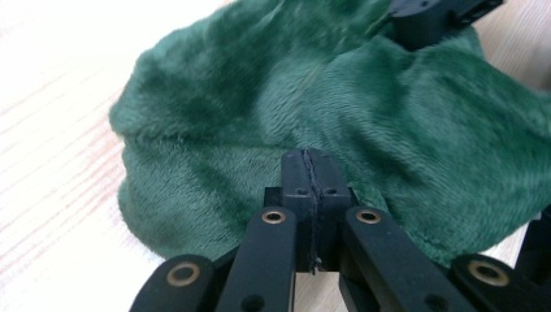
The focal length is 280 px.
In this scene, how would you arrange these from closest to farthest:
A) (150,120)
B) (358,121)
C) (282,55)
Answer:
(150,120) → (358,121) → (282,55)

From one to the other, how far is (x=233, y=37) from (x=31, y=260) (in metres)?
0.134

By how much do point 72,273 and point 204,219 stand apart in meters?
0.077

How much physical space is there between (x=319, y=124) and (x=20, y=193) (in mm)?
143

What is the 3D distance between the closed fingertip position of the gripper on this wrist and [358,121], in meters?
0.036

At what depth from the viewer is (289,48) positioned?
0.145 m

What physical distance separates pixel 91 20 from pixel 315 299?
214 mm

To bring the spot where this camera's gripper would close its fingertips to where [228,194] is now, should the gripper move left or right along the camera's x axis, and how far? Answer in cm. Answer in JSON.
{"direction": "left", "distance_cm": 2.7}

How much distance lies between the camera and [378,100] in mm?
128

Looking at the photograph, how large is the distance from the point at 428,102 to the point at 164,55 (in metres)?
0.112

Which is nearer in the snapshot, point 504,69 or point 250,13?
point 250,13

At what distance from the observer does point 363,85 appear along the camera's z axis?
0.132 meters

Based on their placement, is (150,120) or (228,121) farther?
(228,121)

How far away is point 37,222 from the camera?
128 mm

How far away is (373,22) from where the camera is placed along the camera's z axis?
0.504ft

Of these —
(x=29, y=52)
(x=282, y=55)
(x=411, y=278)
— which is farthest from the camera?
(x=29, y=52)

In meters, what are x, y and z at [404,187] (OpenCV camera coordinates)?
(0.047, 0.012, 0.102)

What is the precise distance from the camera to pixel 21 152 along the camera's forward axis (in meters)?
0.141

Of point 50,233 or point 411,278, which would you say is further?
point 50,233

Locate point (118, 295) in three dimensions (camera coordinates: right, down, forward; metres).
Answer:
(-0.067, 0.061, 0.121)

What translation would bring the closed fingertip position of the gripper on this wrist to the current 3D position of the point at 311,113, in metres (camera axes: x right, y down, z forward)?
(0.005, -0.024, 0.006)

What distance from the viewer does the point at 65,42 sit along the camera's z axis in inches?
6.77

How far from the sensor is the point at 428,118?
0.124 metres

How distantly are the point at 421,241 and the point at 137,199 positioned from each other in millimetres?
98

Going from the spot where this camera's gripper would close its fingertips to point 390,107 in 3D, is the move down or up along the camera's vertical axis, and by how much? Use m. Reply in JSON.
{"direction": "up", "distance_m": 0.028}

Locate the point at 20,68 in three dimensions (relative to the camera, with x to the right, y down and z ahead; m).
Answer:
(-0.146, -0.050, 0.160)

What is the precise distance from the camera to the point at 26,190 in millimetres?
134
